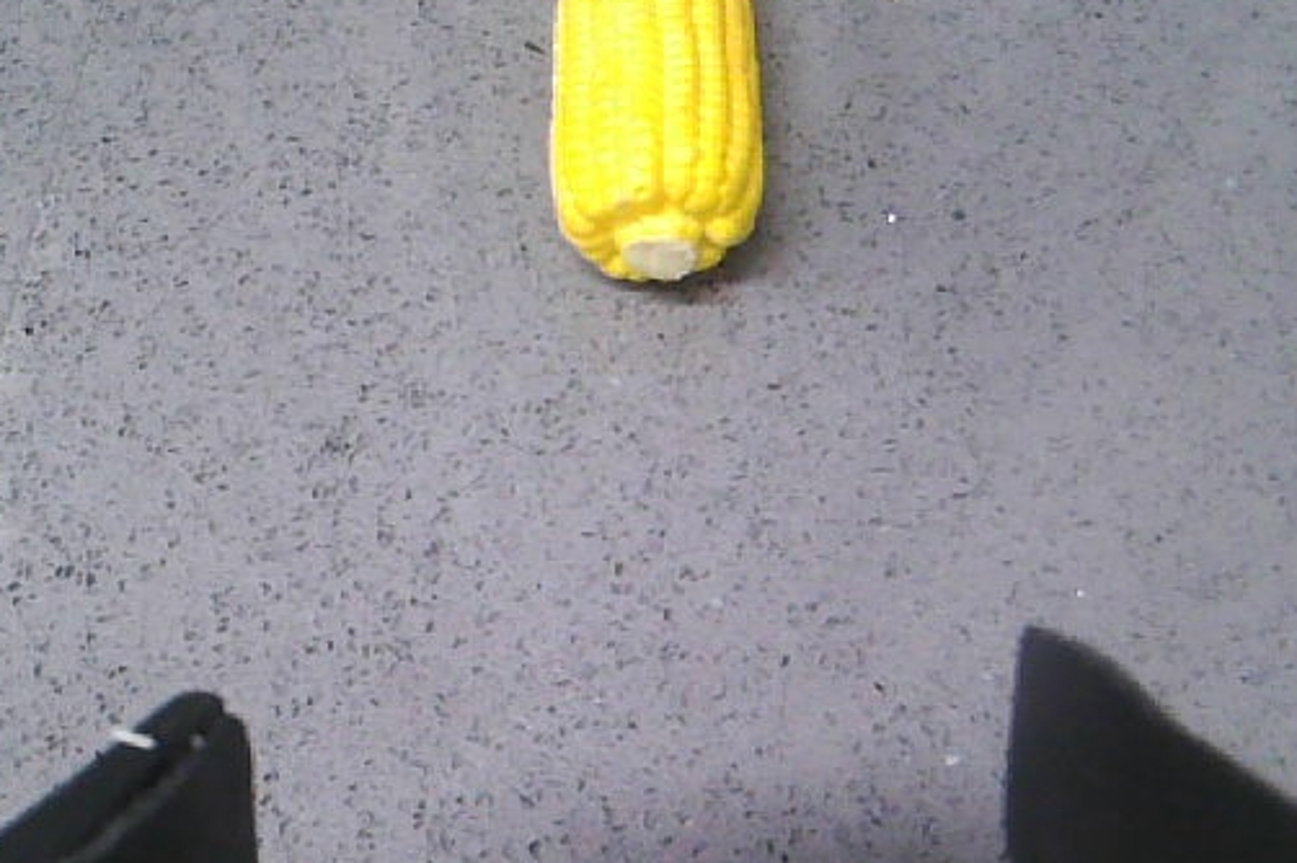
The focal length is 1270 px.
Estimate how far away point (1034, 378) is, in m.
0.311
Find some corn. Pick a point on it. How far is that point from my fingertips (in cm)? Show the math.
Where the fingertips would meet: at (647, 776), depth ≈ 11.7 cm
Corn: at (654, 140), depth ≈ 29.2 cm
Forward = object depth − fingertip depth = 29.2 − 11.7 = 17.5 cm
Right of the fingertips ≈ 0.6 cm
Down from the fingertips ≈ -9.8 cm
Straight-line distance = √(forward² + right² + down²) = √(17.5² + 0.6² + (-9.8)²) = 20.1 cm
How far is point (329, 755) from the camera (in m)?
0.263
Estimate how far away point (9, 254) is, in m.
0.323
